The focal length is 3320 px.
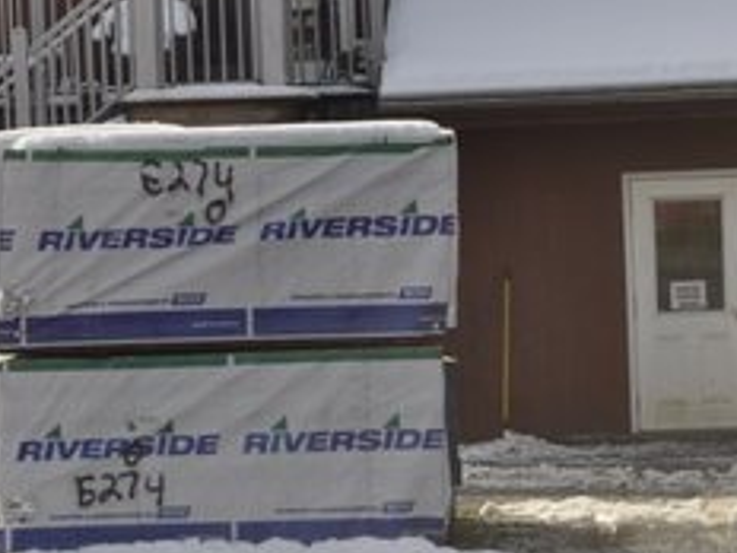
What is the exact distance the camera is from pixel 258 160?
59.4 ft

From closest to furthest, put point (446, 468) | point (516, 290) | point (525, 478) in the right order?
1. point (446, 468)
2. point (525, 478)
3. point (516, 290)

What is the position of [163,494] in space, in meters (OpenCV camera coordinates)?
(-1.10, 1.17, 17.85)

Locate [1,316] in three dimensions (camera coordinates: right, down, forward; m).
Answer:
(-1.99, 0.22, 17.96)

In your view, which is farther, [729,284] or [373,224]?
[729,284]

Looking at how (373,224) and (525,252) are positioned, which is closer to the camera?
(373,224)

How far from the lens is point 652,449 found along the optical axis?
25352 millimetres

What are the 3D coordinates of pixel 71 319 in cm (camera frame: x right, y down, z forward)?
(-161, 23, 1795)

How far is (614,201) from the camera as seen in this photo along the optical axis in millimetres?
26762

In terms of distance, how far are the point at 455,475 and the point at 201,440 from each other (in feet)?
5.82

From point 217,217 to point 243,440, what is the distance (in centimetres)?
124

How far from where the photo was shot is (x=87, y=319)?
1797 centimetres

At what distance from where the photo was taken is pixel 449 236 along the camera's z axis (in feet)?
59.4

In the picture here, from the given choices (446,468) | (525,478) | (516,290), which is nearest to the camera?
(446,468)

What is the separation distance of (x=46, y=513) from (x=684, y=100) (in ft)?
30.4

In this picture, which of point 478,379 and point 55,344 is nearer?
point 55,344

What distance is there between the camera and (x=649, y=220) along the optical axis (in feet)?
88.0

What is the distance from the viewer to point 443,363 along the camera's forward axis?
59.3 feet

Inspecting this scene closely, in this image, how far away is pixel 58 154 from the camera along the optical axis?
59.3ft

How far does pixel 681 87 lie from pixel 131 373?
8.40 metres

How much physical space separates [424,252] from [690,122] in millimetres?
8971

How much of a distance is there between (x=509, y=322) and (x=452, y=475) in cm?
832

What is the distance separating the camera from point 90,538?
17871 mm
